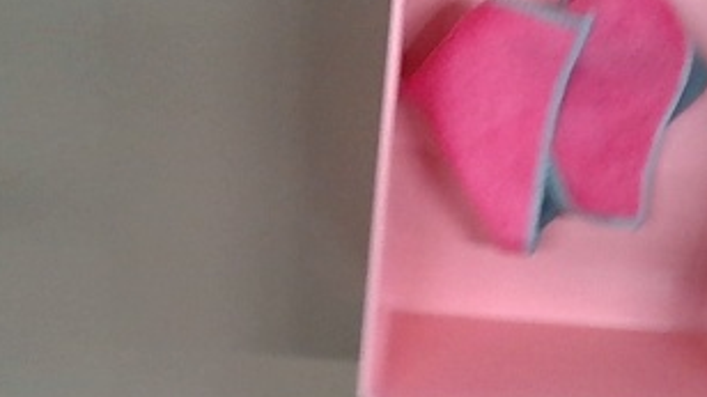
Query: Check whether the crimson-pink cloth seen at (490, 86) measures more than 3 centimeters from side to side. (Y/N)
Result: Y.
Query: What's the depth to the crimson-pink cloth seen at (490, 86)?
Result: The depth is 46.5 centimeters.
